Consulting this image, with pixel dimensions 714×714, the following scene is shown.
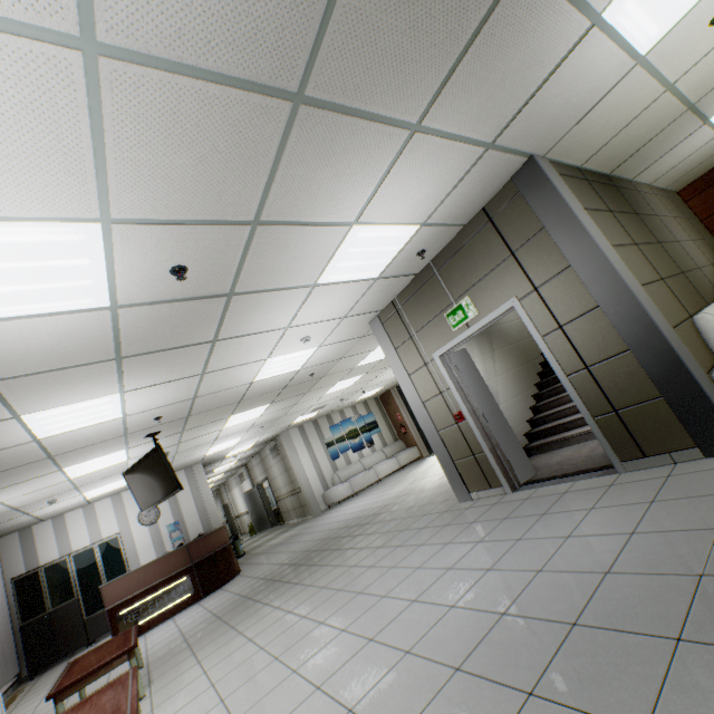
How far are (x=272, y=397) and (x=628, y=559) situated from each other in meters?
6.96

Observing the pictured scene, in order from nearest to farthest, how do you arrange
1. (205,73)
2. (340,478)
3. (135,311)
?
(205,73)
(135,311)
(340,478)

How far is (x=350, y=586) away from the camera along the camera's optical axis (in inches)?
166

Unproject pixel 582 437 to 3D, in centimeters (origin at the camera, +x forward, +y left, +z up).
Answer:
(559, -354, -127)

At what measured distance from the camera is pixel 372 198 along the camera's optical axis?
322 cm

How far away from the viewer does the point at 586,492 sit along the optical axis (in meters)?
3.66

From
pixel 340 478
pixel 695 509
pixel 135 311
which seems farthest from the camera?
pixel 340 478

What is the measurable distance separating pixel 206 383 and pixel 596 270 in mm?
5265

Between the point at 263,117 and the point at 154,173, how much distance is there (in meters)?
0.72

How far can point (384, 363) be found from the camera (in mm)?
10227

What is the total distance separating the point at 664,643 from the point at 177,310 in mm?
4036

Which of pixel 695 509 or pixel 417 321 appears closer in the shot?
pixel 695 509

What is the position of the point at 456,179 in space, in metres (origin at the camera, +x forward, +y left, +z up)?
(3.52, -0.98, 1.75)

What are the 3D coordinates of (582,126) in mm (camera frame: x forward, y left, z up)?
(3654, -2312, 2358)

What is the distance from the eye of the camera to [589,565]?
8.01ft

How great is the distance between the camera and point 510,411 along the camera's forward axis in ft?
22.3

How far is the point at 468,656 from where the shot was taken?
6.98 ft

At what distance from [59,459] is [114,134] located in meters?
5.97

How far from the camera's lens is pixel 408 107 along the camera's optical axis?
97.8 inches

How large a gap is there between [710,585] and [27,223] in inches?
164

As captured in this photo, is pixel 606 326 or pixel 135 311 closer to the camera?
pixel 135 311

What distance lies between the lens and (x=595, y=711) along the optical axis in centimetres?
146
